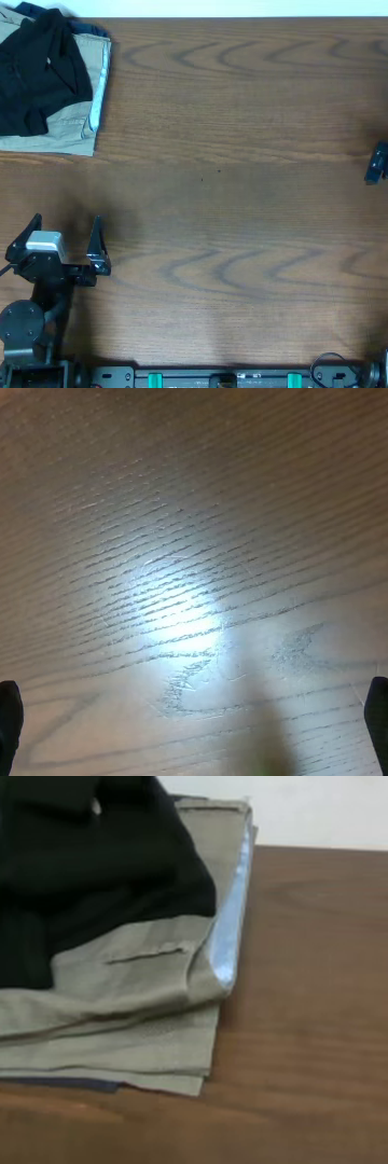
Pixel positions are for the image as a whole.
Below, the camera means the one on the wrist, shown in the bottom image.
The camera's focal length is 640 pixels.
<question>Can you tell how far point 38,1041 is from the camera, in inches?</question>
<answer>About 13.2 inches</answer>
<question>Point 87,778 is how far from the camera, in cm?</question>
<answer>About 39.3 centimeters</answer>
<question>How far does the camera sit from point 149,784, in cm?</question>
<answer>About 41.3 centimeters</answer>
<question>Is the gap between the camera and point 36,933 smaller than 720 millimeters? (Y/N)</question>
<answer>Y</answer>
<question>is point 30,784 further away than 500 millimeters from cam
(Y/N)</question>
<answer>N</answer>
